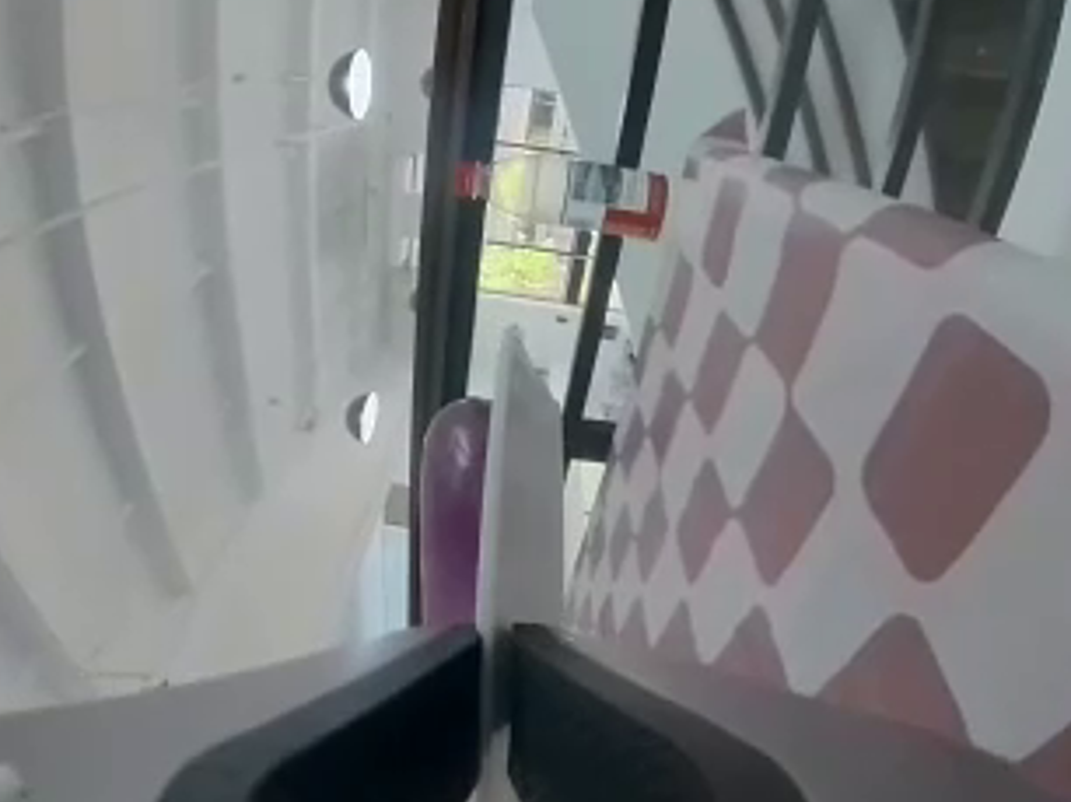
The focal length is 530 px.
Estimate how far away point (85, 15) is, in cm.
242.6
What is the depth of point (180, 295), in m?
3.96
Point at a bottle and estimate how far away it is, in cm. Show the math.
Pixel: (547, 190)
Edges: (456, 173), (667, 208)
Size in pixels = √((667 - 456)² + (208 - 173)²) = 214 px
Actual size ≈ 19.9 cm
Distance from the camera = focal length × actual size / size in pixels = 530 × 19.9 / 214 = 49.3 cm
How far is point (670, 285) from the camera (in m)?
0.55
